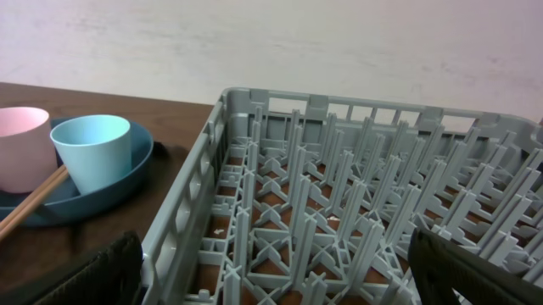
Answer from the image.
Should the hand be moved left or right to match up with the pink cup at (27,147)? Left.
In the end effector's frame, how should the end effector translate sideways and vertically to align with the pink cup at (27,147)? 0.258 metres left, 0.046 metres down.
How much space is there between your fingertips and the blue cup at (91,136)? Around 0.313 metres.
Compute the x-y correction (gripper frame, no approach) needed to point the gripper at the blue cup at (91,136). 0.211 metres left, 0.047 metres down.
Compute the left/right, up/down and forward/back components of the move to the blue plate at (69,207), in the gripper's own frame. 0.197 metres left, 0.090 metres down, 0.147 metres forward.
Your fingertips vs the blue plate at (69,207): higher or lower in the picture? Lower.
